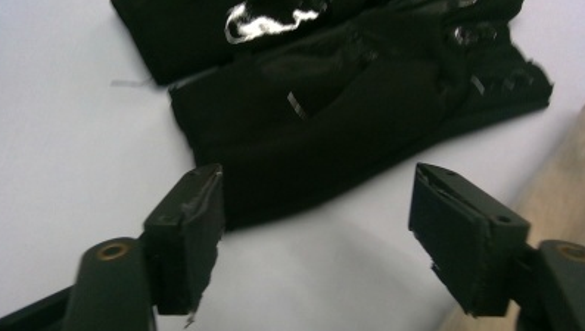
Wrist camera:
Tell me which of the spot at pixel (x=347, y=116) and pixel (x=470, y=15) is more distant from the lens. Pixel (x=470, y=15).
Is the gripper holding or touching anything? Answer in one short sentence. No, the gripper's jaws are open with nothing between them.
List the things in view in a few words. Black fabric items, white surface, tan area, dark gripper jaws
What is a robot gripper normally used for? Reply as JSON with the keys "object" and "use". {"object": "robot gripper", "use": "grasping and moving objects"}
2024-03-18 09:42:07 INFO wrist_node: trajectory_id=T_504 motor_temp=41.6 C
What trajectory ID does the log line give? T_504
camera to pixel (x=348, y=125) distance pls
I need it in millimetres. 140 mm.
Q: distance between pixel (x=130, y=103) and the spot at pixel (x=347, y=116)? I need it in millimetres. 120 mm.
